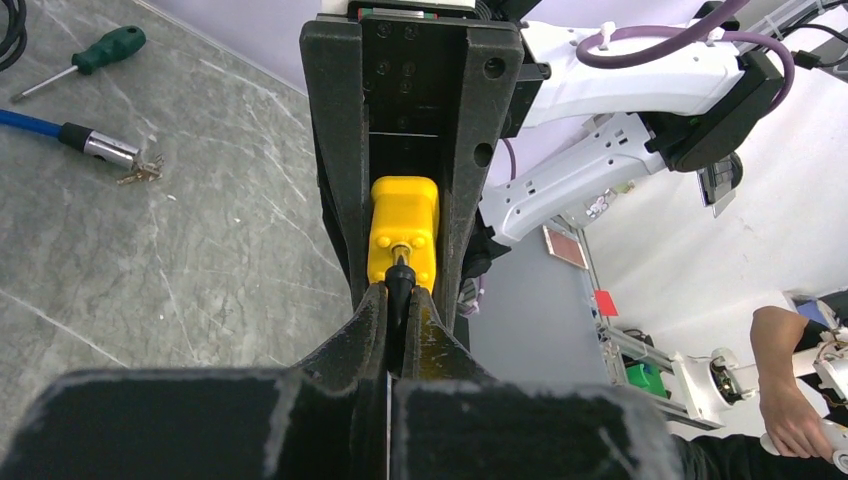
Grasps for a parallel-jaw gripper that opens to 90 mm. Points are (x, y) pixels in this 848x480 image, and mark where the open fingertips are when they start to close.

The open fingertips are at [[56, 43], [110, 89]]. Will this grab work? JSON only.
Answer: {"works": true}

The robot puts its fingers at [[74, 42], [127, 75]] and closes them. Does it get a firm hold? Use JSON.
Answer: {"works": true}

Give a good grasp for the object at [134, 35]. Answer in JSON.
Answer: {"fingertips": [[89, 38], [127, 69]]}

